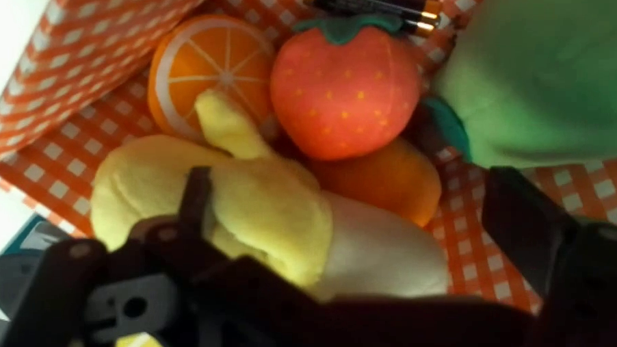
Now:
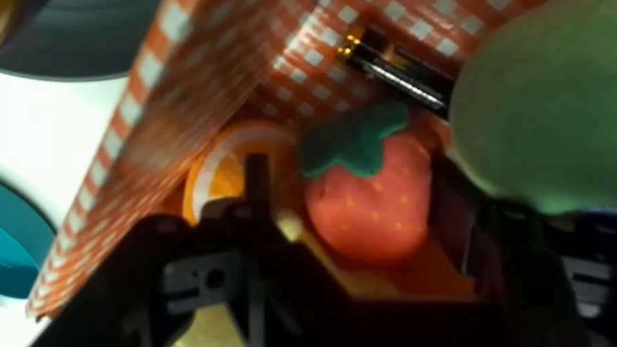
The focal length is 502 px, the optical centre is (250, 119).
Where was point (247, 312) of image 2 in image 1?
on the gripper
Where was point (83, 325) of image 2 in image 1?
on the gripper
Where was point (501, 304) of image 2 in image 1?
on the gripper
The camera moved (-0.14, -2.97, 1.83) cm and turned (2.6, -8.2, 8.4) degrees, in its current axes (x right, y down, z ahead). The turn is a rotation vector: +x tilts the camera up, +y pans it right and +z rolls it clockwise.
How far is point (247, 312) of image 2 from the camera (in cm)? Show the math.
In image 1: it moves with the camera, so can't triangulate
Depth by eye ~ 11.1 cm
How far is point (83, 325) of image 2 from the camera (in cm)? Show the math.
In image 1: it moves with the camera, so can't triangulate
Depth by eye ~ 8.7 cm
